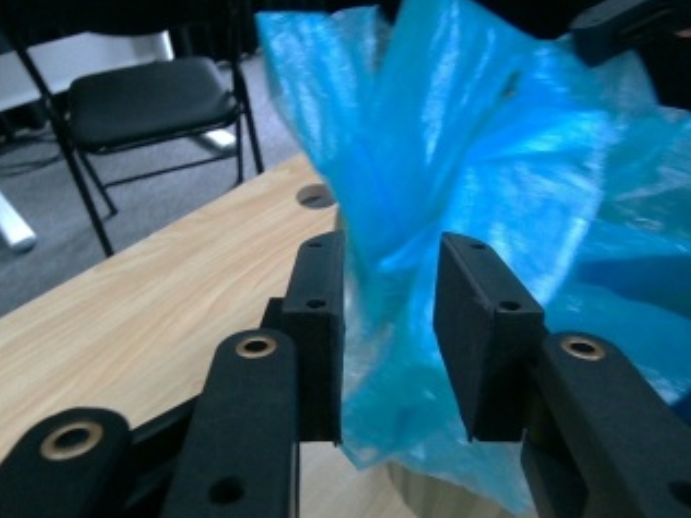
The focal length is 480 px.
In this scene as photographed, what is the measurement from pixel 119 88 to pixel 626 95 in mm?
1217

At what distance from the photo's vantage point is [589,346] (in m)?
0.072

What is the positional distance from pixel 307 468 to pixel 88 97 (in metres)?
1.138

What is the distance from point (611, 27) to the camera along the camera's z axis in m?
0.234

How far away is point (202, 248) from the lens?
0.490 meters

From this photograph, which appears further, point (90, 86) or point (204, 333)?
point (90, 86)

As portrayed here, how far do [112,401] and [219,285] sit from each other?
136 mm

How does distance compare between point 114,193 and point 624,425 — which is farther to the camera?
point 114,193

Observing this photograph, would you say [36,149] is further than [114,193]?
Yes

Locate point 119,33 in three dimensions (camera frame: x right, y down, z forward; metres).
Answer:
(-0.420, -0.418, 0.877)

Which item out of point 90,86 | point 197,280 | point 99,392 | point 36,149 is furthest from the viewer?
point 36,149

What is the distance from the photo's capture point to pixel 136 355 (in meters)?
0.393

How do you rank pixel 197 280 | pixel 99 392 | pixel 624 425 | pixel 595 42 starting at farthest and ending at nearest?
pixel 197 280, pixel 99 392, pixel 595 42, pixel 624 425

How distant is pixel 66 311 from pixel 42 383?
7.6 cm

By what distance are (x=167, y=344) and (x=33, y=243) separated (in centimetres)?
128.0

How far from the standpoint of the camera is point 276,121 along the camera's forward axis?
6.373 feet

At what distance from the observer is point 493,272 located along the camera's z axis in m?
0.087

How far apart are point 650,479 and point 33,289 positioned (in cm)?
151.4

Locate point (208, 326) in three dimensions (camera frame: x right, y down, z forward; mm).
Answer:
(-119, 59, 415)

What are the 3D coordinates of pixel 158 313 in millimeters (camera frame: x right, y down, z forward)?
(-167, 49, 425)

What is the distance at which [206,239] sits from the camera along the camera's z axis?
19.66 inches

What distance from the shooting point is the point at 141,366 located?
15.20 inches

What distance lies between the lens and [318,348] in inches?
3.00
